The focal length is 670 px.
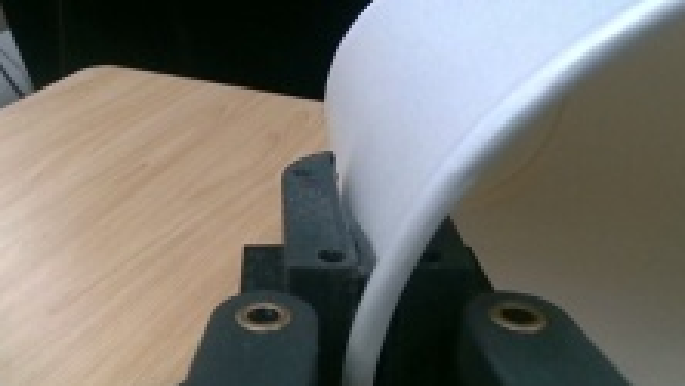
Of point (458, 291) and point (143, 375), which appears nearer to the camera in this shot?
point (458, 291)

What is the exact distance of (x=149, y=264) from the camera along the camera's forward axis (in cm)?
35.7

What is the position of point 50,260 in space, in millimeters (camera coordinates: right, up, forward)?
(-163, -38, 360)

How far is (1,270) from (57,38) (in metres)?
1.18

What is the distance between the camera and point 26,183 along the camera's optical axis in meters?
0.43

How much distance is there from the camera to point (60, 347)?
0.998 feet

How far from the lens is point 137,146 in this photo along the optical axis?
1.555 ft

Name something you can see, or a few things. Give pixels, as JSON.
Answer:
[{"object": "cup", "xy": [612, 159]}]

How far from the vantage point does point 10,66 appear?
5.526 feet

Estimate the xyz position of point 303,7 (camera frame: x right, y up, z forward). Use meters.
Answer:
(-0.076, 0.352, 1.262)

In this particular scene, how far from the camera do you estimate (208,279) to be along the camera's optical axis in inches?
13.58

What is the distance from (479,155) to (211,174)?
1.247 ft

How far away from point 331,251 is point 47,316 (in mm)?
283

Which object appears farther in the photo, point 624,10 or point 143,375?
point 143,375

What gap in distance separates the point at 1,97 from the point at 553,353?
192.1cm

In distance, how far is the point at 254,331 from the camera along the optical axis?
7.1 centimetres

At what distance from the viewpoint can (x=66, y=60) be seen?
1409 millimetres

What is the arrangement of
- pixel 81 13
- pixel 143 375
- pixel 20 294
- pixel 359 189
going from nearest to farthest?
pixel 359 189 < pixel 143 375 < pixel 20 294 < pixel 81 13
